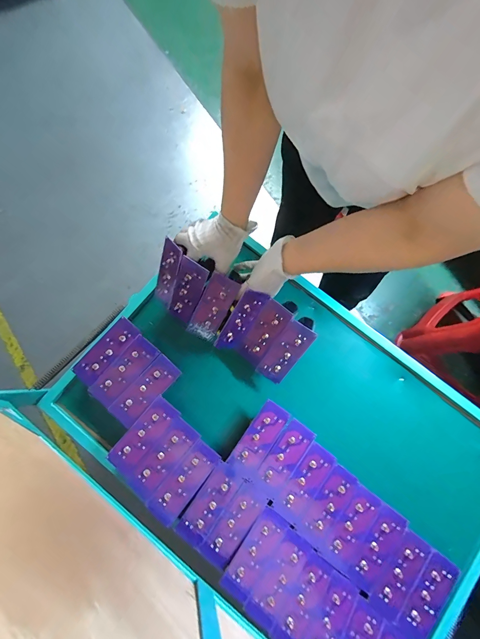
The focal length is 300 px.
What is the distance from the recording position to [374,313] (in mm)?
1293

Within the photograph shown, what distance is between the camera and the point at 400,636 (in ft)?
1.663

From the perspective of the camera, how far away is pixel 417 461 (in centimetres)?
65.9

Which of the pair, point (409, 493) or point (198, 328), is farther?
point (409, 493)

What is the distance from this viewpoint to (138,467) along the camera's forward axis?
1.763 ft

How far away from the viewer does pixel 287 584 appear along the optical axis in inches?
20.07

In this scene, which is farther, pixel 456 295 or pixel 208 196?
pixel 208 196

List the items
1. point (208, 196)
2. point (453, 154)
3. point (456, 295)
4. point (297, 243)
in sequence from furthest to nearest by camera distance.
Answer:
point (208, 196) → point (456, 295) → point (297, 243) → point (453, 154)

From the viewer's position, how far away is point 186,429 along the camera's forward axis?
563 millimetres

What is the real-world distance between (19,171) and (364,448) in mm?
1919

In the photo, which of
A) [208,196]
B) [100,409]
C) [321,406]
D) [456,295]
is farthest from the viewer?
[208,196]

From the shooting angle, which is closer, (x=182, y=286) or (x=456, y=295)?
(x=182, y=286)

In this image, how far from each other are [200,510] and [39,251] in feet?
4.286

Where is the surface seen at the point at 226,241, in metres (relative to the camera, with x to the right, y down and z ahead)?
(-0.022, -0.128, 0.504)

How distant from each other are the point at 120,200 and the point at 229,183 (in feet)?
3.373

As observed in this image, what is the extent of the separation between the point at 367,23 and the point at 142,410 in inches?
22.76

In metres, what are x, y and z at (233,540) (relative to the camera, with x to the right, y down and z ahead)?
(-0.011, 0.382, 0.525)

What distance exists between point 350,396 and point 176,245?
0.494 meters

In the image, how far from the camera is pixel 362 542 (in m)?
0.536

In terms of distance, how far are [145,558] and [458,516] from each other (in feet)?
1.980

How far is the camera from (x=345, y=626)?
1.660 feet

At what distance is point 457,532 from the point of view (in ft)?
1.982

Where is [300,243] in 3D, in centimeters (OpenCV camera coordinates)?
(9.4, -11.9, 47.5)
